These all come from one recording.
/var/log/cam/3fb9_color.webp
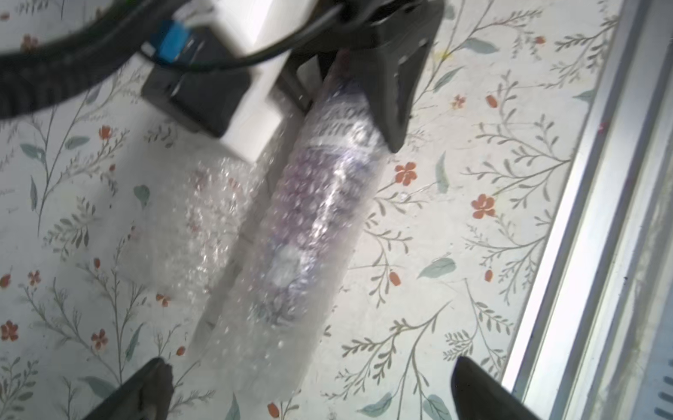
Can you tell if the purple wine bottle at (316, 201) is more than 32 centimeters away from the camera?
Nope
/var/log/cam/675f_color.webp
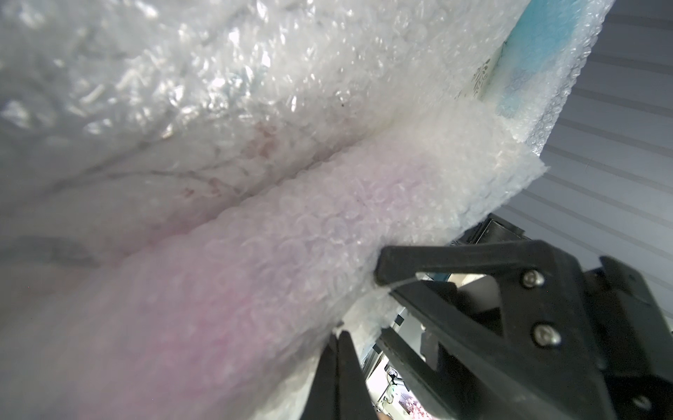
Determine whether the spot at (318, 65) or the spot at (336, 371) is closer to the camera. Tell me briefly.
The nearer one is the spot at (336, 371).
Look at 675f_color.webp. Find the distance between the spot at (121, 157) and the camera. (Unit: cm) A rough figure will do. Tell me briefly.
It's about 6 centimeters away.
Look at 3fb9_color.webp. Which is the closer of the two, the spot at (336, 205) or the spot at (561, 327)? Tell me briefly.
It looks like the spot at (336, 205) is nearer.
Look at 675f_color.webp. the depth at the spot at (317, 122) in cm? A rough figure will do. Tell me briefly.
The depth is 11 centimeters.
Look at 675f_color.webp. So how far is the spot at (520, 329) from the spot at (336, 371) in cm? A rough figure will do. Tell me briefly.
My estimate is 7 centimeters.
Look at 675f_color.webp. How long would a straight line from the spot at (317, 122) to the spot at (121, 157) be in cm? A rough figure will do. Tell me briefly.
It comes to 7 centimeters.
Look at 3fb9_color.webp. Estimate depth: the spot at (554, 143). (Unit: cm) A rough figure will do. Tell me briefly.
Estimated at 24 centimeters.
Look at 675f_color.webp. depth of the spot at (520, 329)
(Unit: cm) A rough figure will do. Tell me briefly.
Estimated at 8 centimeters.
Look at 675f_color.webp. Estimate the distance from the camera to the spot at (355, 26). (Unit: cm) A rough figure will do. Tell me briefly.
10 centimeters or so.
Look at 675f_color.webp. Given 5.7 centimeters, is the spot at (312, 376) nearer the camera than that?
Nope
